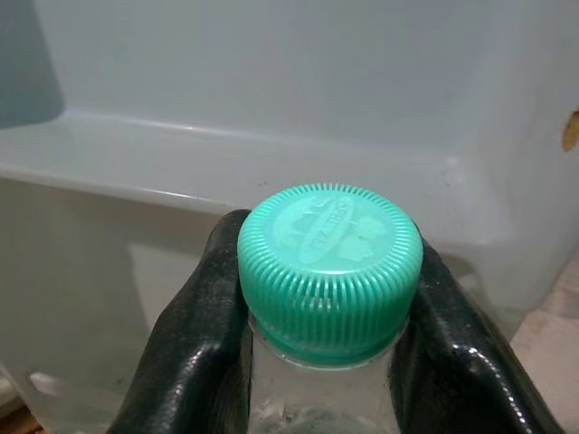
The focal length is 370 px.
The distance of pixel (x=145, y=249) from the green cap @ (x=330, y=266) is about 29.4 cm.
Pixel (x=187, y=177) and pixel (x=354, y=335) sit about 15.0 cm from each other.
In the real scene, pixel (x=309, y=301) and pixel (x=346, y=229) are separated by 1.6 cm, point to point.
